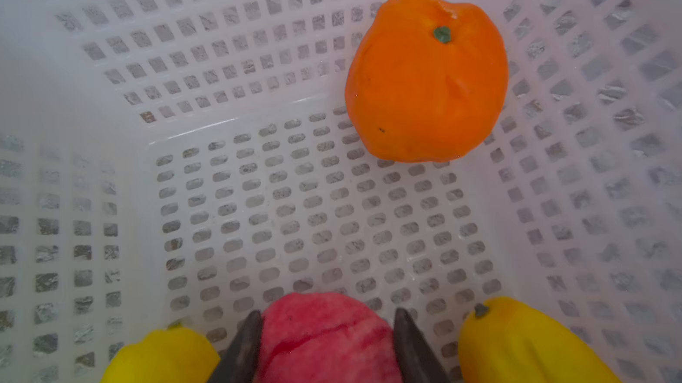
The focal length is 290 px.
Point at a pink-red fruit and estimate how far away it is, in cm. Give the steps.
Position in the image: (325, 361)
Endpoints: (258, 360), (396, 360)
Apparent span = 396 - 258 = 138 px
Physical span ≈ 3.7 cm
Distance = focal length × physical span / apparent span = 290 × 3.7 / 138 = 7.8 cm
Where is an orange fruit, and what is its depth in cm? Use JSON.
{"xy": [425, 78], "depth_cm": 11.6}
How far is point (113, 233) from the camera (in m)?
0.146
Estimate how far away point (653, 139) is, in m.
0.098
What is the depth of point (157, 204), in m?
0.170
